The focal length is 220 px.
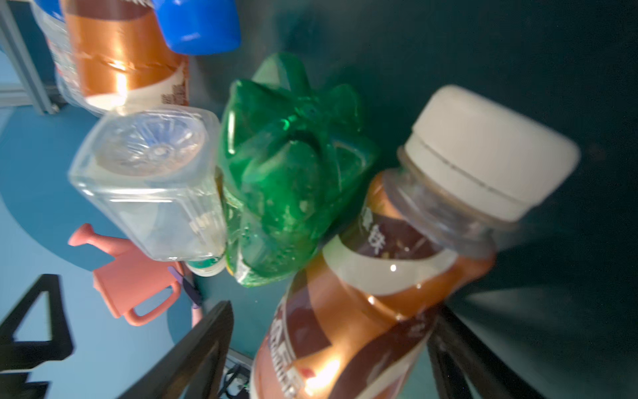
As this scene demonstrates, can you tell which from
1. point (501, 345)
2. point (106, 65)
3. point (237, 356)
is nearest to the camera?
point (501, 345)

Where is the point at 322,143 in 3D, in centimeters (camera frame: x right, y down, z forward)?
(0.1, -1.2, 7.0)

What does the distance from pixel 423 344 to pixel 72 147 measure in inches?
31.72

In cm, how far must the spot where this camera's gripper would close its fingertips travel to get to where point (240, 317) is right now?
27.3

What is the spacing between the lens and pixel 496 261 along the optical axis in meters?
0.079

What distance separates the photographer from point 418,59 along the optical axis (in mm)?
75

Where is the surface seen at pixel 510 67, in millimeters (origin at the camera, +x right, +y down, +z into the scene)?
(53, -30, 62)

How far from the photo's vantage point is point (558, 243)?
67mm

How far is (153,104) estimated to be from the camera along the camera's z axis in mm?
134

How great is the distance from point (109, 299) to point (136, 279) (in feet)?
0.138

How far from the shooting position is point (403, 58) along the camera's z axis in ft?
0.257

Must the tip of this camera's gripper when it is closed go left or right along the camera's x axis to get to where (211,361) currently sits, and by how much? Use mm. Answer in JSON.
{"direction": "left", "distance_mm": 39}

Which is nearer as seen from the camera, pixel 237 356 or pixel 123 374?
pixel 237 356

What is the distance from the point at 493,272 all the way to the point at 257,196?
0.087m

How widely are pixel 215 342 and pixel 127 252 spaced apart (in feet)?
1.583

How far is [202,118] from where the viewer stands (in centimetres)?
12.7

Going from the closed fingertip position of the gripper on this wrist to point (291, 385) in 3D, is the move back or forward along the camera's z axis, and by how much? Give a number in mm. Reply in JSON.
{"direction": "back", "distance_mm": 23}

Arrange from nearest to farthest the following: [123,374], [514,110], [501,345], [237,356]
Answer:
[514,110]
[501,345]
[237,356]
[123,374]

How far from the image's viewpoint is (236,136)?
6.6 cm

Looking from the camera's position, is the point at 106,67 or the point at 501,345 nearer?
the point at 501,345

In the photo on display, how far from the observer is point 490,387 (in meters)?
0.057

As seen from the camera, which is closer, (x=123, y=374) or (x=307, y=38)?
(x=307, y=38)

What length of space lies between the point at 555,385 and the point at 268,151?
0.409 ft

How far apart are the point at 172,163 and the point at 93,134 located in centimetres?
3.7

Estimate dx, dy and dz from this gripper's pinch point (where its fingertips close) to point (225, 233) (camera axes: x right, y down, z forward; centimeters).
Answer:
(-6.3, -2.0, 5.6)

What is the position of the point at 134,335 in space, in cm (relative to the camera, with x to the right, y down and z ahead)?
(-43.9, 33.2, 52.9)

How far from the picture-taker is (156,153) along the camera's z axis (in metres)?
0.118
